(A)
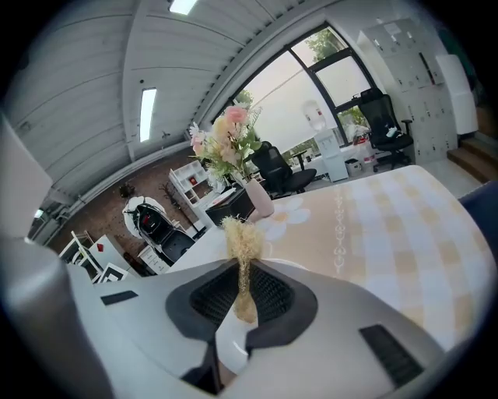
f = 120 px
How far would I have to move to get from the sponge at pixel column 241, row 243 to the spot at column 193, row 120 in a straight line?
12.2 feet

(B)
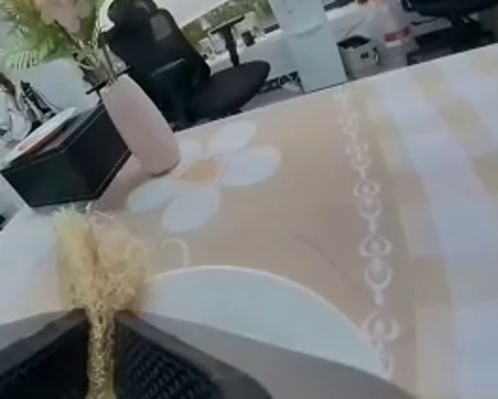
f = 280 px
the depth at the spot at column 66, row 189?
1.1 feet

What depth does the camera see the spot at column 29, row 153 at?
1.0 feet

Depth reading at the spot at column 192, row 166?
1.1 feet

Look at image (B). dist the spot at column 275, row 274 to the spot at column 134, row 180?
0.8 feet

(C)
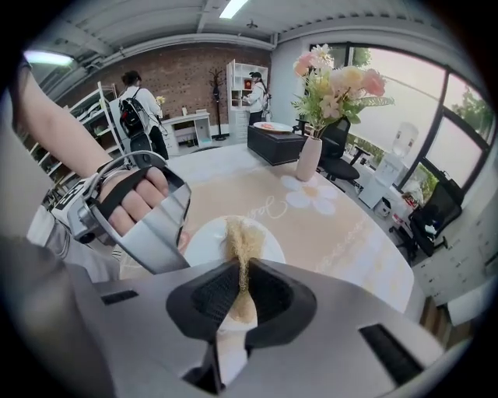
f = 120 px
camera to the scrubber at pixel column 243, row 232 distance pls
0.4 feet

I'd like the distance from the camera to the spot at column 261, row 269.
0.3 feet

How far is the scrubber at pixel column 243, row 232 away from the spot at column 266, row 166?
1.1 feet

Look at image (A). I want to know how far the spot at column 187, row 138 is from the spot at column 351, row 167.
13.1 feet

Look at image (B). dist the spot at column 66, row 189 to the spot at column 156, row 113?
0.6 feet

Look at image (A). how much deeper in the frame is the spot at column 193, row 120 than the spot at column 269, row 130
1.5 feet

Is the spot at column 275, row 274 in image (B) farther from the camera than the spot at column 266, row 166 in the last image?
No

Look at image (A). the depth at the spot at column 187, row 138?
10.0 feet

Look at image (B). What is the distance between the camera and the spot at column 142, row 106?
1.0 feet

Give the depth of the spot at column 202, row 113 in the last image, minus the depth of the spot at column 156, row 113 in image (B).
6.1 feet

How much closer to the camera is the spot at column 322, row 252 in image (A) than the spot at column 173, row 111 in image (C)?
6.1 feet

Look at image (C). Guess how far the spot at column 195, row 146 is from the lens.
8.3 feet

